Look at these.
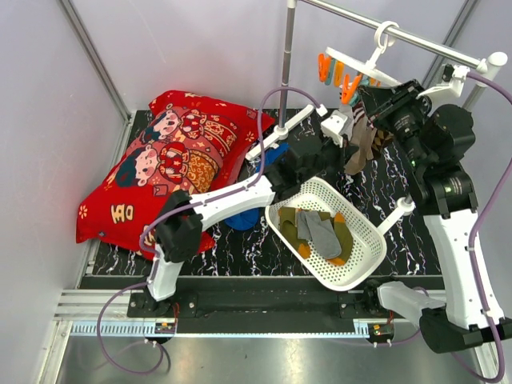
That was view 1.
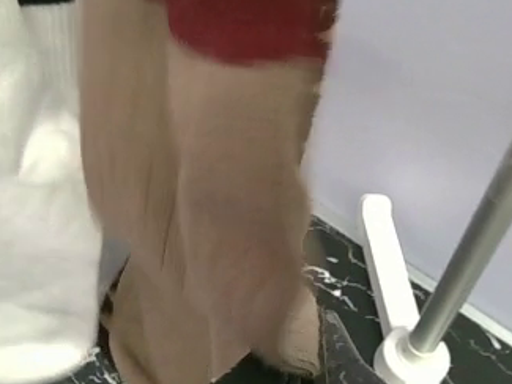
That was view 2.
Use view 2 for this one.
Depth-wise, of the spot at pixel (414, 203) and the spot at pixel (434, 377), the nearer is the spot at pixel (434, 377).
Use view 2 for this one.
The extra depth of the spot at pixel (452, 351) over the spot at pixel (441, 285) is 11.1 centimetres.
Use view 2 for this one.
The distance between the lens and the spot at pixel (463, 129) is 53.6 centimetres.
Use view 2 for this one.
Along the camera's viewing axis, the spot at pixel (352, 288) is 56.1 centimetres out.
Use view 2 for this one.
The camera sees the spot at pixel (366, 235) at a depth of 58.7 centimetres.
